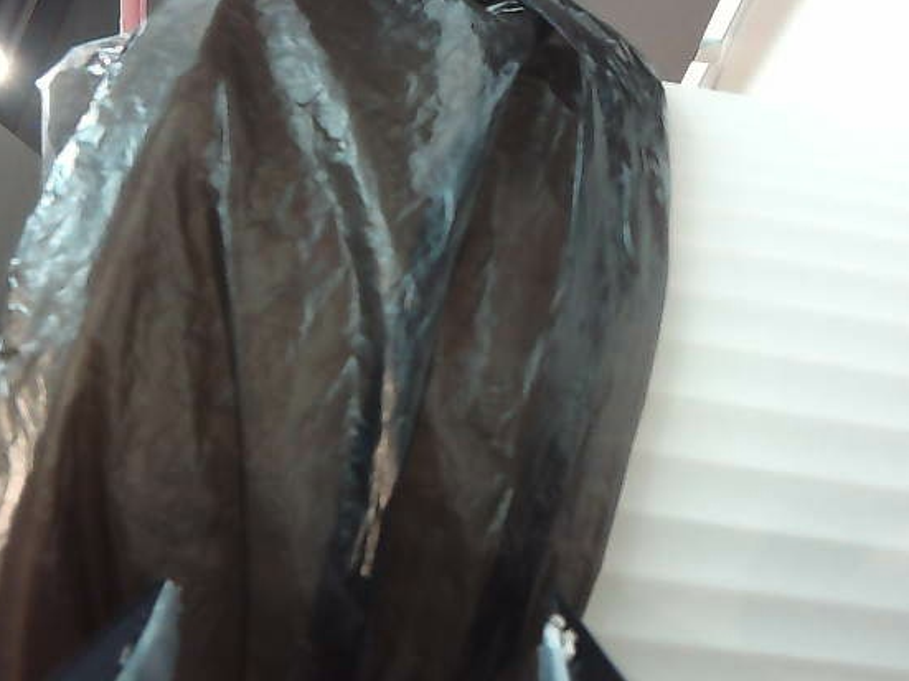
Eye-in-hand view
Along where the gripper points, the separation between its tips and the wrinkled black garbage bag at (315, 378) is 21 millimetres.
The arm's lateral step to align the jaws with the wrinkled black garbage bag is 7 millimetres left.
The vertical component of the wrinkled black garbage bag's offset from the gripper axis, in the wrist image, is 20 millimetres up.
